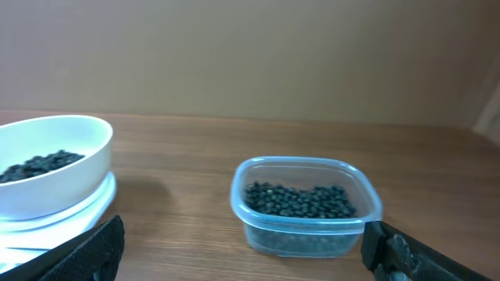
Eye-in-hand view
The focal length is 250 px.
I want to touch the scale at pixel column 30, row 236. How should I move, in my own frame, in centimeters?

Your fingertips get to the scale if you move the hand 23.8 cm left, 13.9 cm down and 13.1 cm forward.

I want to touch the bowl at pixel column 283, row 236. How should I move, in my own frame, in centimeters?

Your fingertips get to the bowl at pixel column 283, row 236 if you move the hand 3.7 cm right, 12.6 cm down and 12.2 cm forward.

